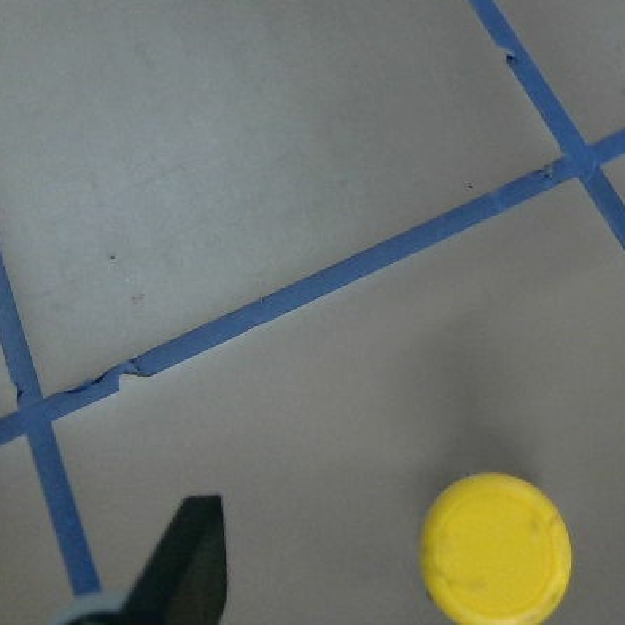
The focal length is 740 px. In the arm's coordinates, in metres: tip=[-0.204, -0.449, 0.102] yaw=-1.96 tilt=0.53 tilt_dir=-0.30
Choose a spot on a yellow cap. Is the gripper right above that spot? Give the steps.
Yellow cap: at (493, 533)
Where the gripper would land: (444, 520)
Offset right in the image ~ 0.012 m
Offset up in the image ~ -0.004 m
Image right, in the arm's axes = (cos(yaw), sin(yaw)) = (cos(-1.96), sin(-1.96)) = (-0.379, -0.925)
Image up, in the arm's axes = (-sin(yaw), cos(yaw)) = (0.925, -0.379)
Move = offset right * image right + offset up * image up = 0.012 * (-0.379, -0.925) + (-0.004) * (0.925, -0.379) = (-0.008, -0.010) m
Goal = tip + move = (-0.204, -0.449) + (-0.008, -0.010) = (-0.212, -0.459) m
Distance to move = sqrt((-0.008)**2 + (-0.010)**2) = 0.013 m
Lined up (within 0.02 m)? 0.013 < 0.02, so yes
